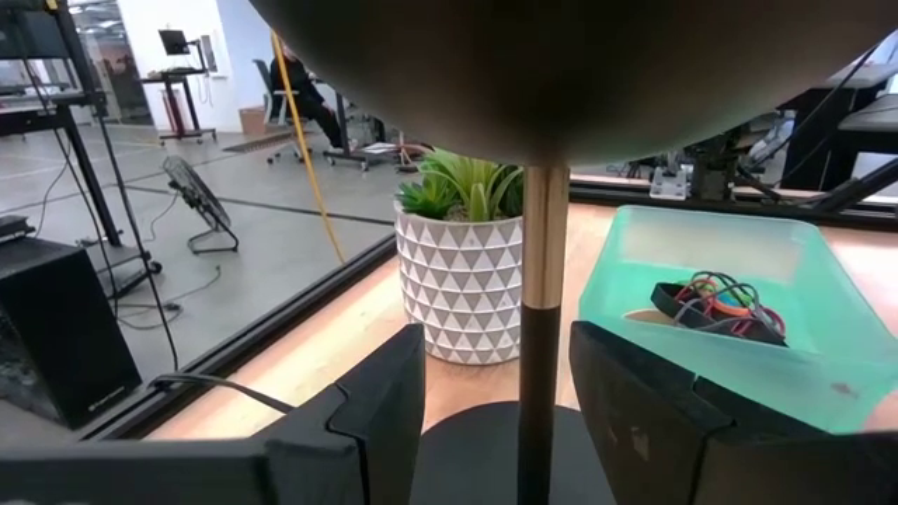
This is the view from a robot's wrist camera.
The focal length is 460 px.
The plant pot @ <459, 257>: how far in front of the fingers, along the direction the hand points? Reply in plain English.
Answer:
For the fingertips to be even with the plant pot @ <459, 257>, the arm must advance 21.7 cm.
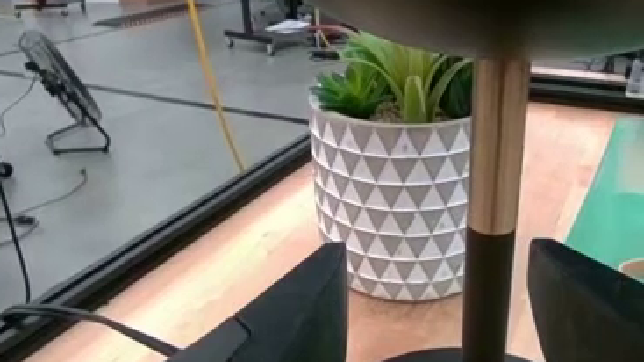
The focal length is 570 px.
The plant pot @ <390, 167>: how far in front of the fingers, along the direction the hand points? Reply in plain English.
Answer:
For the fingertips to be even with the plant pot @ <390, 167>, the arm must advance 22.8 cm.
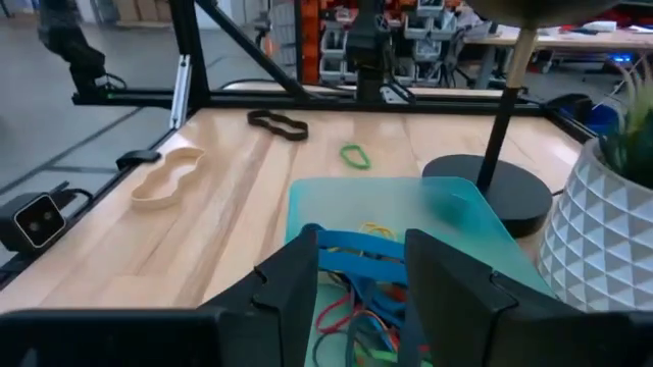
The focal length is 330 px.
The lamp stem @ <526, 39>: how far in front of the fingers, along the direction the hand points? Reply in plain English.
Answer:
For the fingertips to be even with the lamp stem @ <526, 39>, the arm must advance 25.1 cm.
